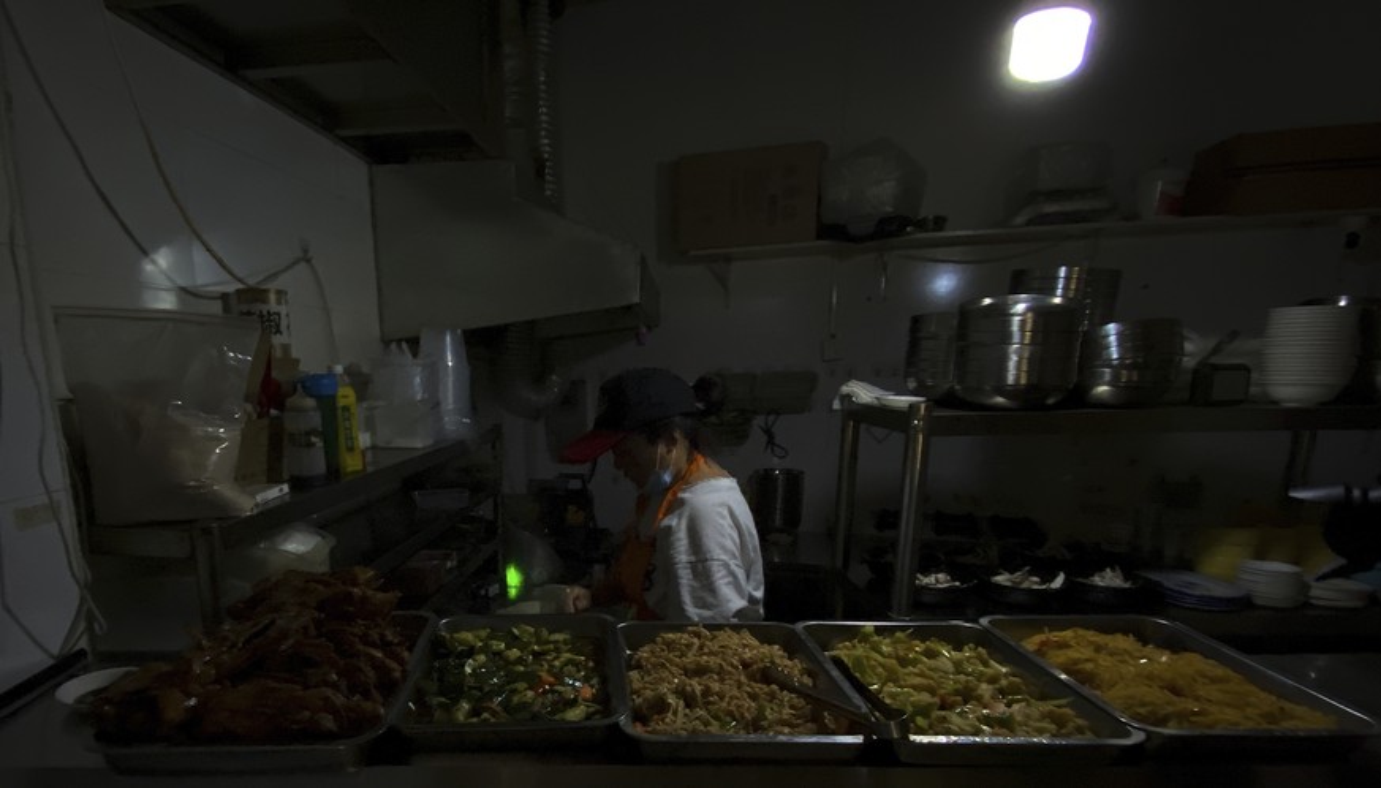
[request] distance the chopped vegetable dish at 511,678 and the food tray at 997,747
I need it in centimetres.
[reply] 60.4 centimetres
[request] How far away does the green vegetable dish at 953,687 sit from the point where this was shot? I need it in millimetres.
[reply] 836 millimetres
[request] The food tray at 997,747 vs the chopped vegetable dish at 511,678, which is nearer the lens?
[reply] the food tray
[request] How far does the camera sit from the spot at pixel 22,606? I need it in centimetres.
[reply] 83.3 centimetres
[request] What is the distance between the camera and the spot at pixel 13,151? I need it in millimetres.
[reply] 856 millimetres
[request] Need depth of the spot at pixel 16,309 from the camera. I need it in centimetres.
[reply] 84.2 centimetres
